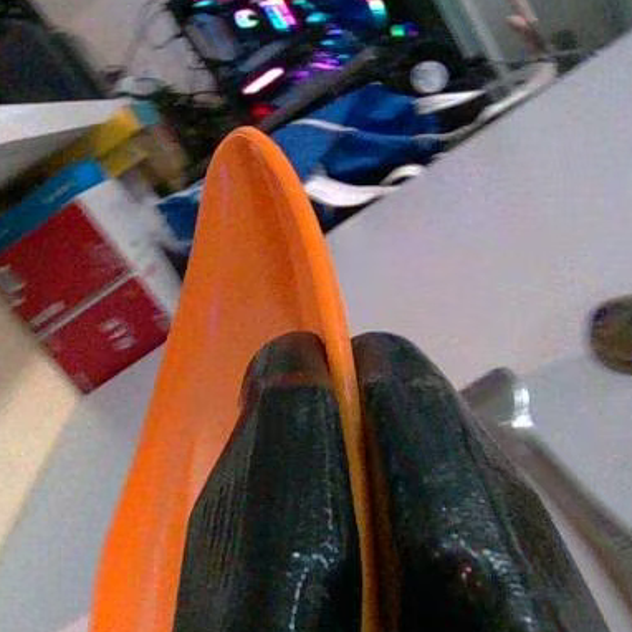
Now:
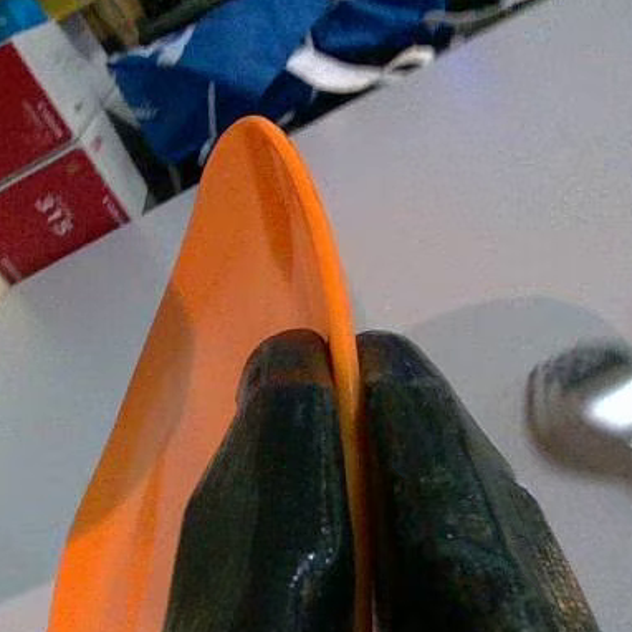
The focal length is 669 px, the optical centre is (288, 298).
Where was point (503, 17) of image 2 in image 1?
[480, 129]
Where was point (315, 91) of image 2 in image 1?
[326, 208]
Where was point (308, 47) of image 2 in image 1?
[320, 174]
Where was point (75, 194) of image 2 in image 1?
[133, 314]
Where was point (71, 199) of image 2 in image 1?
[131, 319]
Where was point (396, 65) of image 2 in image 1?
[390, 180]
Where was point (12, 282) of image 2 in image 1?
[84, 392]
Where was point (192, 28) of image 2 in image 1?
hidden
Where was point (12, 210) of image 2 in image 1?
[83, 333]
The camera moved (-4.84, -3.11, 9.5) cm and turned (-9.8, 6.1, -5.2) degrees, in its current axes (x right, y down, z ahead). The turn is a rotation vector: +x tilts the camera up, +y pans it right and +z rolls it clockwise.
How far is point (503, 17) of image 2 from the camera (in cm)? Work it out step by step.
Match in image 1: (480, 129)
Lens distortion: small
With the camera's turn undone = (480, 129) rotated by (9.8, -6.1, 5.2) degrees = (434, 23)
Parallax in x = 434 − 503 = -69 px
Pixels from centre = 434 − 288 = 146 px
Depth = (focal length × move right − pixels from centre × move ahead) ÷ parallax = (669 × (-4.84) − 146 × 9.5) ÷ (-69) = (-3237.96 − 1387) ÷ (-69) = -4624.96 ÷ (-69) = 67.0 cm
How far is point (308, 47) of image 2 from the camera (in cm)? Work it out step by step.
Match in image 1: (320, 174)
Lens distortion: small
With the camera's turn undone = (320, 174) rotated by (9.8, -6.1, 5.2) degrees = (265, 51)
Parallax in x = 265 − 308 = -43 px
Pixels from centre = 265 − 288 = -23 px
Depth = (focal length × move right − pixels from centre × move ahead) ÷ parallax = (669 × (-4.84) − (-23) × 9.5) ÷ (-43) = (-3237.96 − (-218.5)) ÷ (-43) = -3019.46 ÷ (-43) = 70.2 cm
